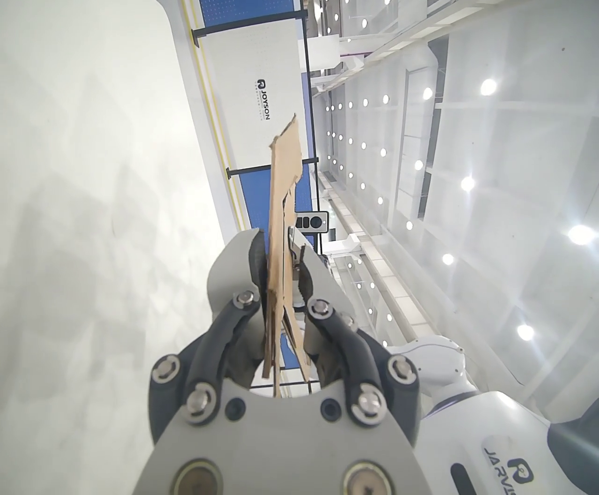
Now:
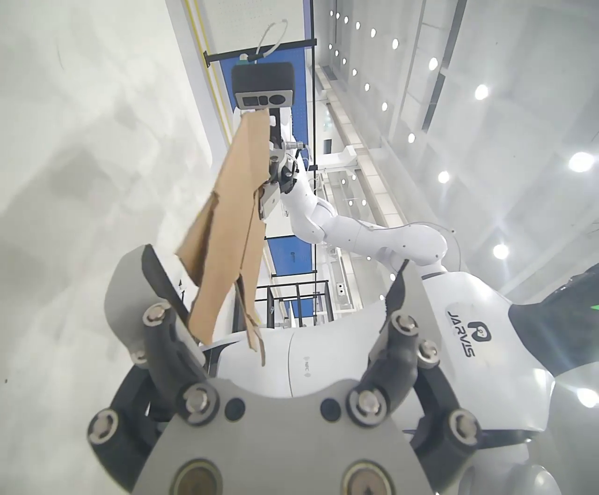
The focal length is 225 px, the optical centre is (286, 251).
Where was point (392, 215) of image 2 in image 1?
[403, 298]
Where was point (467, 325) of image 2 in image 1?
[506, 464]
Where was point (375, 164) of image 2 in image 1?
[379, 249]
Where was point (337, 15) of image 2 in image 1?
[333, 134]
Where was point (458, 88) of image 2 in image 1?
[445, 182]
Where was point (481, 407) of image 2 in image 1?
out of view
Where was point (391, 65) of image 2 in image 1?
[382, 168]
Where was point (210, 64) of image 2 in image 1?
[231, 177]
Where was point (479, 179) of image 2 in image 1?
[484, 260]
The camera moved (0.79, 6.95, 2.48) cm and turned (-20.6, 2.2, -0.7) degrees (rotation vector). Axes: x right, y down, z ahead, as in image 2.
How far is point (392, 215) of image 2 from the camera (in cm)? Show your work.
Same point in image 1: (403, 298)
Lens distortion: small
Without the rotation = (403, 298) rotated by (20.6, -2.2, 0.7) degrees = (391, 217)
Shift in y = 217 − 215 = 2 px, too small to triangulate
Depth by eye ≈ 537.8 cm
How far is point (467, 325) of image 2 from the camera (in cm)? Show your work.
Same point in image 1: (506, 464)
Lens distortion: too large to triangulate
Depth by eye ≈ 33.7 cm
